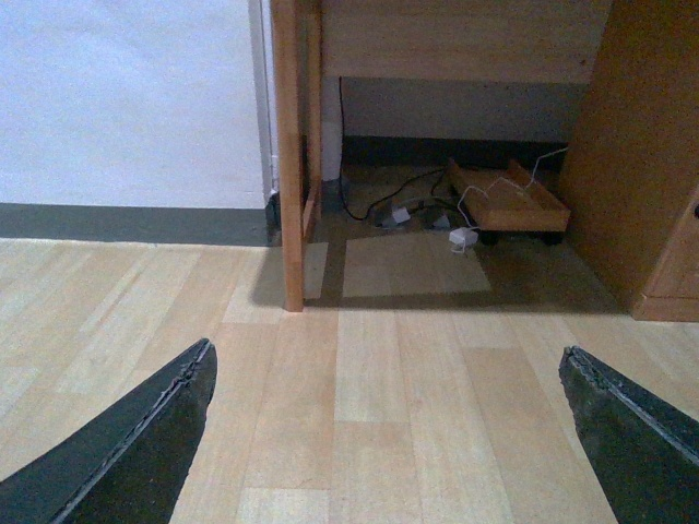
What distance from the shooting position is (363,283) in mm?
1059

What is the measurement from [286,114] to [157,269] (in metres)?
0.573

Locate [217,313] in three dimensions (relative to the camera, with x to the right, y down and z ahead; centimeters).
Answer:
(-28.4, 9.9, 94.4)

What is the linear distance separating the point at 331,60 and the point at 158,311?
746 millimetres

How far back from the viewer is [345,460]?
2.134 feet

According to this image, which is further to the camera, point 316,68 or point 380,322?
point 316,68

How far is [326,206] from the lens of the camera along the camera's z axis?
135.0 centimetres

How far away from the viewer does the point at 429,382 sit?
2.592 ft

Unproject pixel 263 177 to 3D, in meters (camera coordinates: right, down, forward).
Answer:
(-0.225, -0.240, 1.151)

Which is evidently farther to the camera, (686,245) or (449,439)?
(686,245)

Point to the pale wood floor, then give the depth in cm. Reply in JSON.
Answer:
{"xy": [404, 415], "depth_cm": 72.3}

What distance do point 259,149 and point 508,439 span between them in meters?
0.855

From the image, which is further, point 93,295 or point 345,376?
point 93,295

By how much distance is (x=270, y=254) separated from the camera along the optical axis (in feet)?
3.817

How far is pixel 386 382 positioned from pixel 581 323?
0.476 m

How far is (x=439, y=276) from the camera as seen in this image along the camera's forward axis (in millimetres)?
1093

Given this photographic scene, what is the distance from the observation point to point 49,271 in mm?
1071

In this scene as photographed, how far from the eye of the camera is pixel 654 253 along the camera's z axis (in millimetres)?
906
